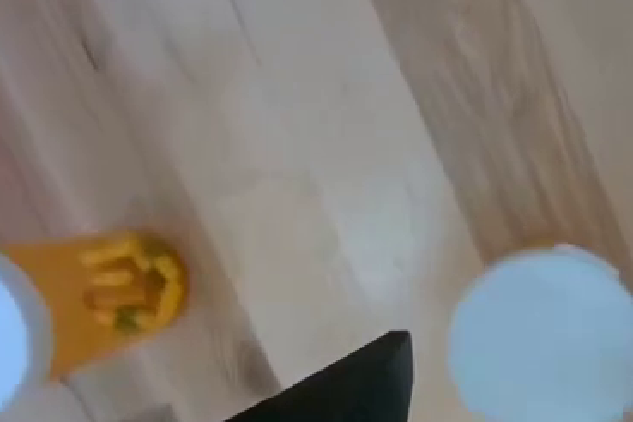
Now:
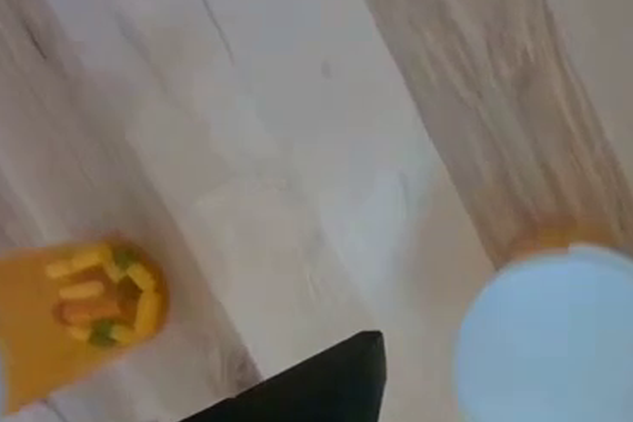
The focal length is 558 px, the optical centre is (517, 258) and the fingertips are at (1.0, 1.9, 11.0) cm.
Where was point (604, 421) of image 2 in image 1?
[576, 395]
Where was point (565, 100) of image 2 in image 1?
[556, 125]
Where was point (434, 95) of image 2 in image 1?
[442, 117]
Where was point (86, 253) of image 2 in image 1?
[118, 243]
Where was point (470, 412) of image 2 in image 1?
[464, 385]
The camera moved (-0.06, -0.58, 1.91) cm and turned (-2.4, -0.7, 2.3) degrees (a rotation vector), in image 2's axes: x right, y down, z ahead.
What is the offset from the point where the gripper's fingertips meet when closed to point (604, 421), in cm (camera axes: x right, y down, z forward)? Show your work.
In image 1: (576, 395)
Lens distortion: small
Corrected for the turn = (576, 395) rotated by (2.4, 0.7, -2.3) degrees = (587, 368)
Disparity in y = 368 - 421 = -53 px
Pixels from centre = 368 - 258 = 110 px
Depth = (focal length * move down - pixels from centre * move ahead) / disparity = (558 * (-0.58) - 110 * 1.91) / (-53) = (-323.64 - 210.1) / (-53) = -533.74 / (-53) = 10.1 cm
Right of the camera = (x - centre x) * depth / focal length = (604 - 517) * 10.1 / 558 = 1.6 cm
Down from the camera = (y - centre y) * depth / focal length = (421 - 258) * 10.1 / 558 = 3.0 cm
From the fingertips = (right, down, depth) - fingertips = (1.6, 3.0, 10.1) - (1.0, 1.9, 11.0) = (0.6, 1.1, -0.9) cm
Between the fingers? yes
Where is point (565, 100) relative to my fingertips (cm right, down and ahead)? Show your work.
In image 1: (556, 125)
Lens distortion: small
Corrected for the turn = (556, 125) rotated by (2.4, 0.7, -2.3) degrees = (557, 98)
Disparity in x = 557 - 565 = -8 px, too small to triangulate
Estimated depth: about 15.8 cm
Right of the camera = (x - centre x) * depth / focal length = (565 - 517) * 15.8 / 558 = 1.4 cm
Down from the camera = (y - centre y) * depth / focal length = (100 - 258) * 15.8 / 558 = -4.5 cm
From the fingertips = (right, down, depth) - fingertips = (1.4, -4.5, 15.8) - (1.0, 1.9, 11.0) = (0.4, -6.4, 4.8) cm
Between the fingers? no
